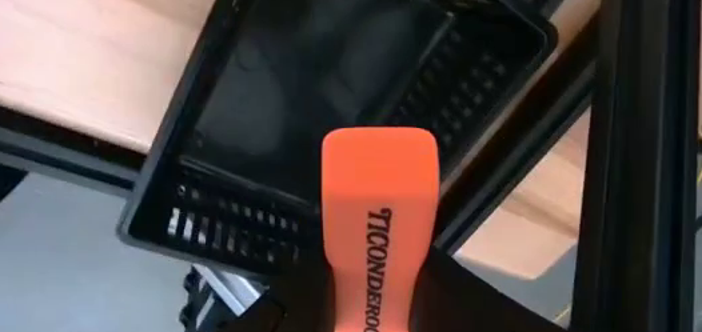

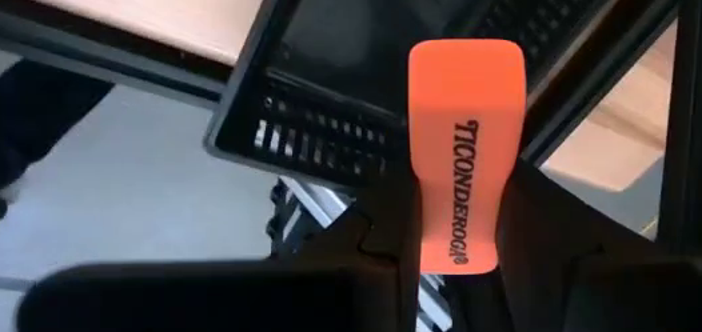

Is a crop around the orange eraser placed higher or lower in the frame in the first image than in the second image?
Lower
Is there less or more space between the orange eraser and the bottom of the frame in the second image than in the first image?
More
